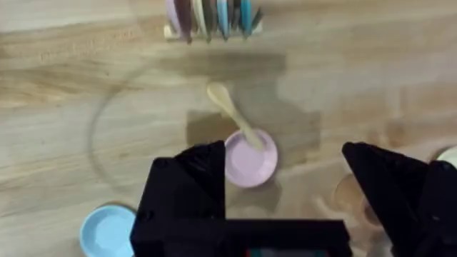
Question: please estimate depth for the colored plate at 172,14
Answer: 25.3 cm

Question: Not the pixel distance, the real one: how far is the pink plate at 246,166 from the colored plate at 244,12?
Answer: 19.6 cm

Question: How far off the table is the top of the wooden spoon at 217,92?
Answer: 1.8 cm

